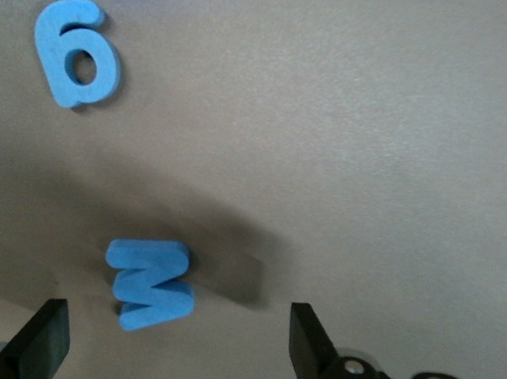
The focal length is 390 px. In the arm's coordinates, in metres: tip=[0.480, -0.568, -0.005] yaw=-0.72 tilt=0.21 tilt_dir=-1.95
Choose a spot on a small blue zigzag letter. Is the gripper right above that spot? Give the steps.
Small blue zigzag letter: at (149, 284)
Where the gripper would land: (180, 319)
Offset right in the picture ~ -0.011 m
Offset up in the picture ~ 0.023 m
Picture right, in the arm's axes = (cos(yaw), sin(yaw)) = (cos(-0.72), sin(-0.72)) = (0.752, -0.659)
Picture up, in the arm's axes = (-sin(yaw), cos(yaw)) = (0.659, 0.752)
Move = offset right * picture right + offset up * picture up = -0.011 * (0.752, -0.659) + 0.023 * (0.659, 0.752) = (0.007, 0.025) m
Target = tip + move = (0.480, -0.568) + (0.007, 0.025) = (0.487, -0.543) m
Length of the move = sqrt(0.007**2 + 0.025**2) = 0.026 m
Lined up (within 0.02 m)? 0.026 >= 0.02, so no
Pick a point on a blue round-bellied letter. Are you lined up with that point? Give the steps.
Blue round-bellied letter: at (77, 53)
Where the gripper would land: (180, 319)
Offset right in the picture ~ -0.031 m
Offset up in the picture ~ 0.110 m
Picture right, in the arm's axes = (cos(yaw), sin(yaw)) = (cos(-0.72), sin(-0.72)) = (0.752, -0.659)
Picture up, in the arm's axes = (-sin(yaw), cos(yaw)) = (0.659, 0.752)
Move = offset right * picture right + offset up * picture up = -0.031 * (0.752, -0.659) + 0.110 * (0.659, 0.752) = (0.049, 0.103) m
Target = tip + move = (0.480, -0.568) + (0.049, 0.103) = (0.529, -0.465) m
Length of the move = sqrt(0.049**2 + 0.103**2) = 0.114 m
Lined up (within 0.02 m)? 0.114 >= 0.02, so no
